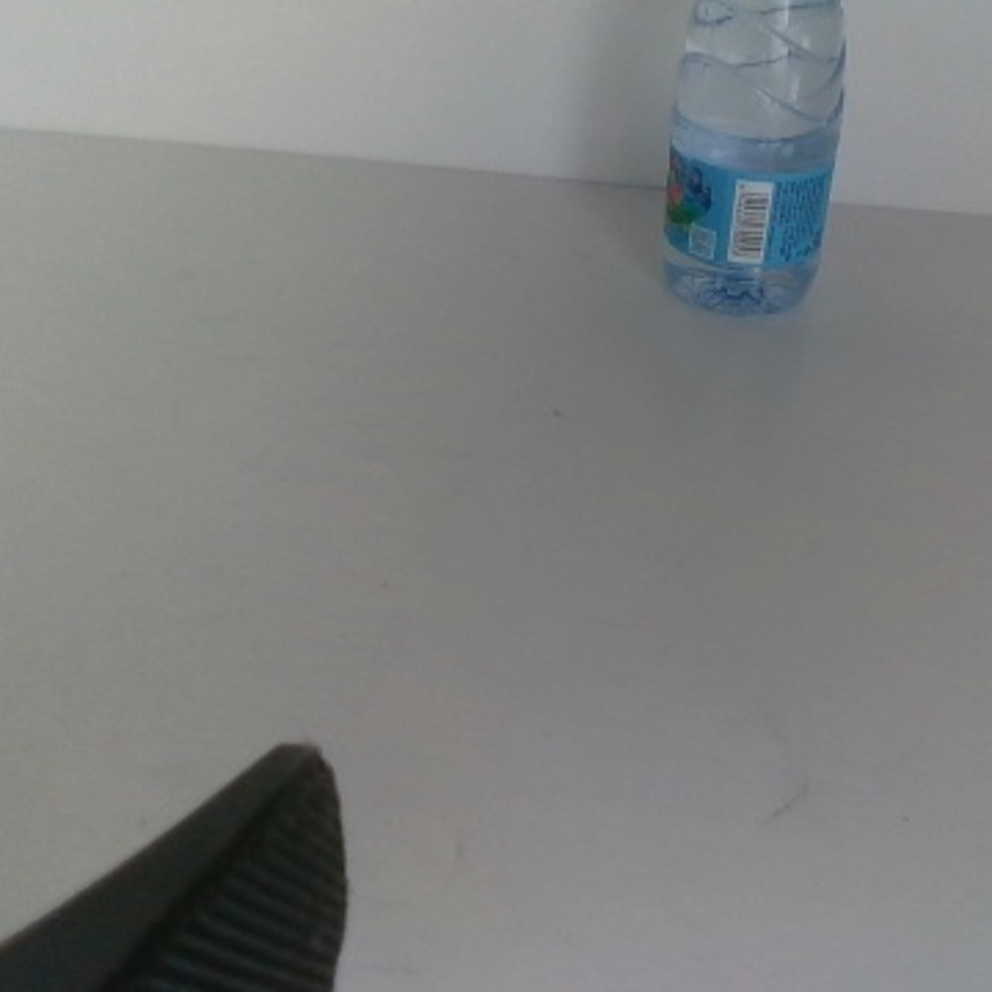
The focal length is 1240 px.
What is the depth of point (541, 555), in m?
0.387
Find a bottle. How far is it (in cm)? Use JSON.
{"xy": [764, 64], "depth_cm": 46.6}
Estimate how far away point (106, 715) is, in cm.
31.8
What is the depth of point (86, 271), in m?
0.507
